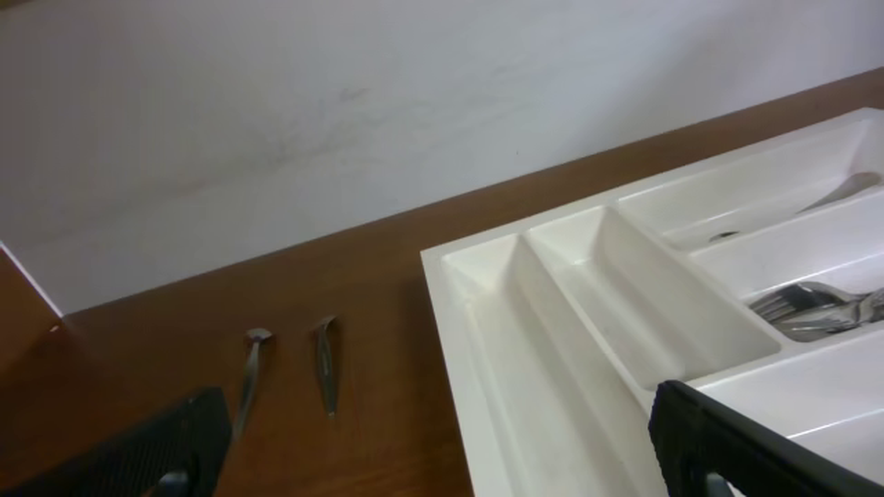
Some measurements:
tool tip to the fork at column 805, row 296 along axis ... 0.183 m
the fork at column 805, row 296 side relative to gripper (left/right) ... right
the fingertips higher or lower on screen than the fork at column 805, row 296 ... lower
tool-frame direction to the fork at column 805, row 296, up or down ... down
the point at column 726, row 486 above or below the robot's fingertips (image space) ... below
